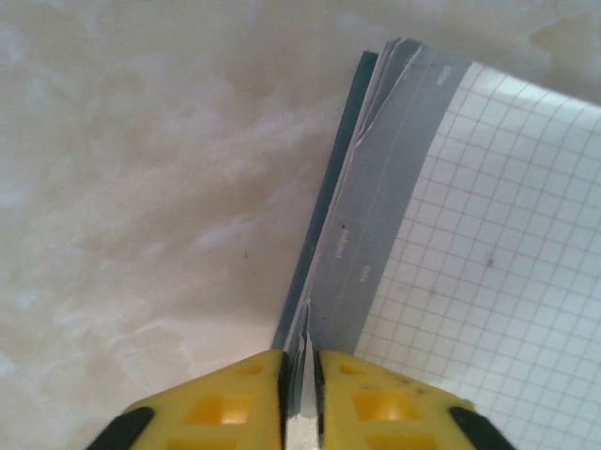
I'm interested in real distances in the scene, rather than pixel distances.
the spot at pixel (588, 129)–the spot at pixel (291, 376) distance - 101 mm
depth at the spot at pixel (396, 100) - 93 mm
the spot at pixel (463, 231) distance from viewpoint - 97 mm
